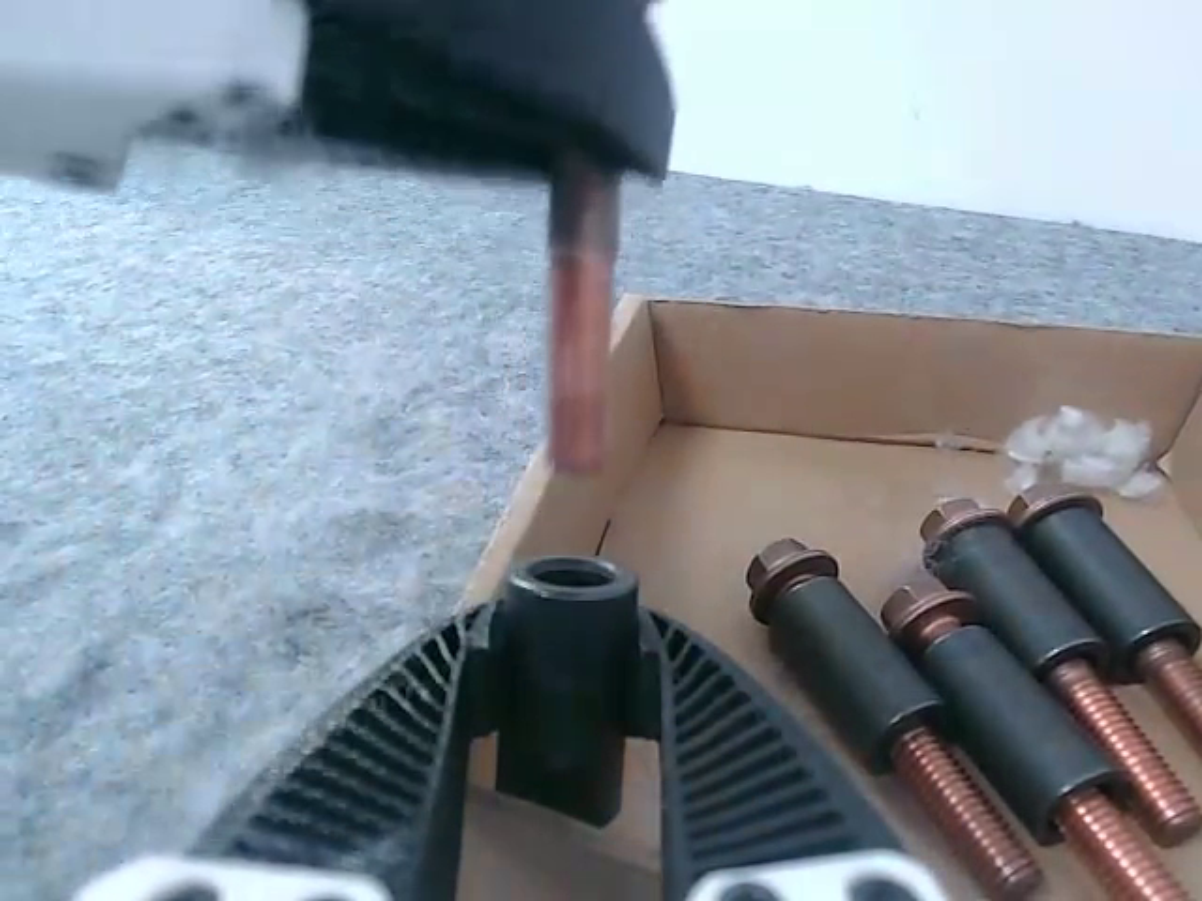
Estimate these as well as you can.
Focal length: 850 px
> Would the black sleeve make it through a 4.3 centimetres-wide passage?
yes
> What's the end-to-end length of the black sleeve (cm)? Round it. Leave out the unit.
4
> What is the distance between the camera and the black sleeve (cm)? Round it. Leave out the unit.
12
